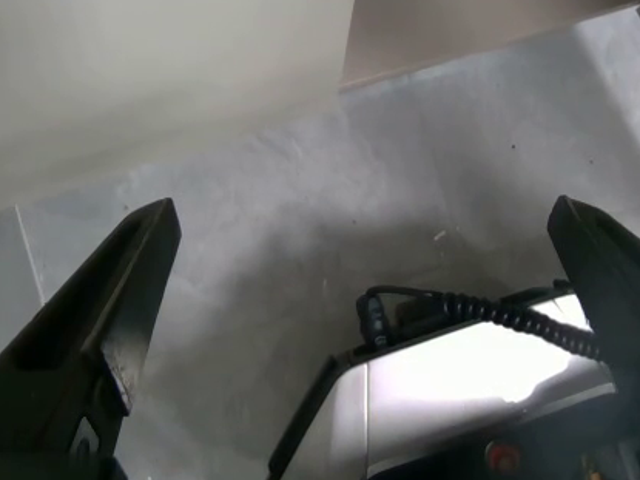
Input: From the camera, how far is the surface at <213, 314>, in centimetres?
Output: In camera coordinates, the surface at <213, 314> has a depth of 67.2 cm.
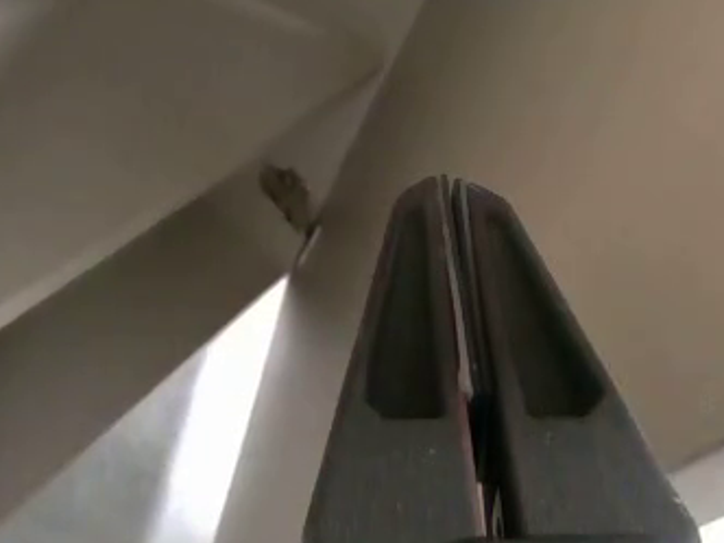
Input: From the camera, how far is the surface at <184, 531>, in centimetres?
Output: In camera coordinates, the surface at <184, 531> has a depth of 68.6 cm.
